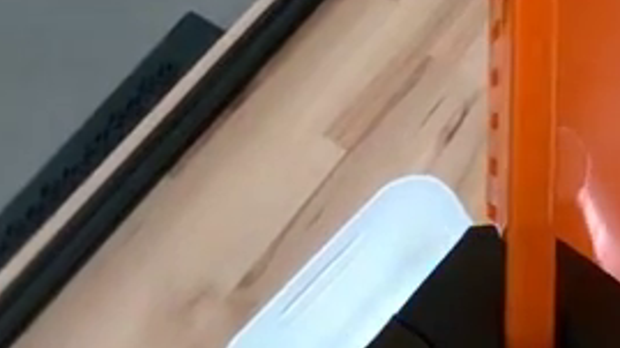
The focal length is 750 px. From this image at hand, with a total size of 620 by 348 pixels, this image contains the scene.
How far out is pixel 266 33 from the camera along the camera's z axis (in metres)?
0.559

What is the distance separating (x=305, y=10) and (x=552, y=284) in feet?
1.670

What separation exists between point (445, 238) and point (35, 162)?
1.459 metres

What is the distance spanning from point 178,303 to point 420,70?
225 mm

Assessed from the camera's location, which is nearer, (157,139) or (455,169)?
(455,169)

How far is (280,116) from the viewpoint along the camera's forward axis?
540 millimetres

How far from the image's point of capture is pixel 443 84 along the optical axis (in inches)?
20.38

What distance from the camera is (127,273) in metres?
0.518

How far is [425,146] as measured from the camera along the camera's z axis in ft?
1.644

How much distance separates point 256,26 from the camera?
0.561 meters

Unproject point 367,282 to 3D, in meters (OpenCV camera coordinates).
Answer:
(0.028, 0.051, 0.354)

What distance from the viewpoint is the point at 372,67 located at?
0.538 metres

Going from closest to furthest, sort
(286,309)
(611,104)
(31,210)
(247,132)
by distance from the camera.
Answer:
(611,104) < (286,309) < (247,132) < (31,210)

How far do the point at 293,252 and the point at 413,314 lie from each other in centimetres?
41.9

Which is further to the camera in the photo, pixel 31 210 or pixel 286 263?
pixel 31 210

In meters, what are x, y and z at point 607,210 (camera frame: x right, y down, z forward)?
(0.080, 0.010, 0.192)

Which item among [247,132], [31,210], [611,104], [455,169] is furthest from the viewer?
[31,210]

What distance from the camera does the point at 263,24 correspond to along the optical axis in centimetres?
56.2

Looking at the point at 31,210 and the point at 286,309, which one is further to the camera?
the point at 31,210

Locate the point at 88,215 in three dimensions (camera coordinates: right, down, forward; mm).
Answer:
(-144, 27, 529)

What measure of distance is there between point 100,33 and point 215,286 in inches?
55.47

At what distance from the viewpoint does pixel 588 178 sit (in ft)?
0.631

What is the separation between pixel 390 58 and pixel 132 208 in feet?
0.678
